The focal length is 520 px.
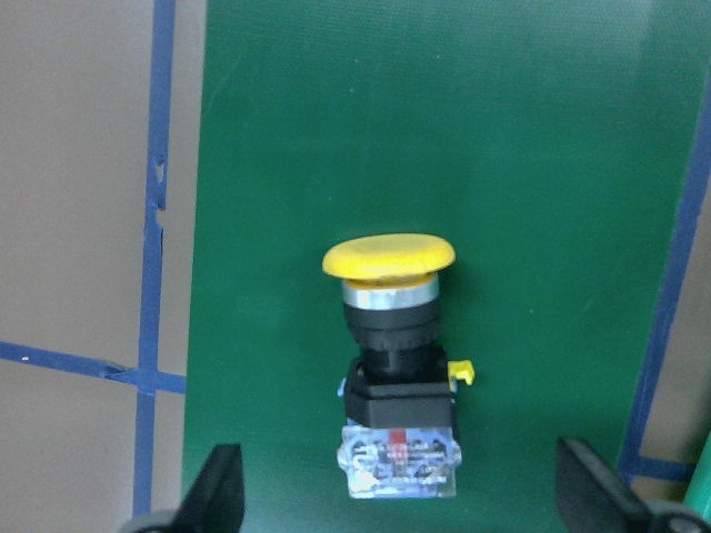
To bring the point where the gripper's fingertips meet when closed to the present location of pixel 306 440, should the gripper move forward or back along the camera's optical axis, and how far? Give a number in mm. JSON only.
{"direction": "forward", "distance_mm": 21}

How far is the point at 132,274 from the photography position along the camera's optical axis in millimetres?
255

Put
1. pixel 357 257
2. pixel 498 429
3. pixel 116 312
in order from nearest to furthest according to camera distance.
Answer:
1. pixel 357 257
2. pixel 498 429
3. pixel 116 312

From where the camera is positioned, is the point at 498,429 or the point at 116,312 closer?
the point at 498,429

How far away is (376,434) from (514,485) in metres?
0.06

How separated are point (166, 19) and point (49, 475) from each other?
0.810ft

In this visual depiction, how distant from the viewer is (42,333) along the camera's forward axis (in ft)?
0.88

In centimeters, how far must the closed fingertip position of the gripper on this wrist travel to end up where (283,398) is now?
4.4

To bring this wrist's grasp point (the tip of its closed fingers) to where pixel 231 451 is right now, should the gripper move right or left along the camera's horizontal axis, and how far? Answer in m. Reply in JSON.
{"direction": "left", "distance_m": 0.046}

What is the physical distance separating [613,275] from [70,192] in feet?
0.79

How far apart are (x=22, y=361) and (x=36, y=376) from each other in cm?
1.1

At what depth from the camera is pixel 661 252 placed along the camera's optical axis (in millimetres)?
156

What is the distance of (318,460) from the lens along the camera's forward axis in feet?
0.60

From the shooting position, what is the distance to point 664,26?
14.5 centimetres

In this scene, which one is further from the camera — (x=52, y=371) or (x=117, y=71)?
(x=52, y=371)

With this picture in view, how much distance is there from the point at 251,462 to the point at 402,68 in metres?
0.14

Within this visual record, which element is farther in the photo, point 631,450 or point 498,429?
point 631,450

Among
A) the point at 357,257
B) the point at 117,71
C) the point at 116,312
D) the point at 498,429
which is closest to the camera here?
the point at 357,257

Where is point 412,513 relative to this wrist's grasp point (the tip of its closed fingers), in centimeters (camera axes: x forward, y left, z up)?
(2.2, -0.8, -3.0)

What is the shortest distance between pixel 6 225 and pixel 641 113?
282 millimetres

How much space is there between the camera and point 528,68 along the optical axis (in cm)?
15.2

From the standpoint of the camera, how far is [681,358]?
22.9 centimetres

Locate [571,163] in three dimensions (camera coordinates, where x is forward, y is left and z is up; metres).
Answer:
(0.155, -0.064, 0.031)

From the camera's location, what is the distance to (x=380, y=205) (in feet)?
0.54

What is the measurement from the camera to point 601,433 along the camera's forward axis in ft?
0.55

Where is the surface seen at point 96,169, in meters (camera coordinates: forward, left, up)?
(0.247, 0.125, 0.047)

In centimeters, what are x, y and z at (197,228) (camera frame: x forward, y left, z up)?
(17.1, 5.3, 1.3)
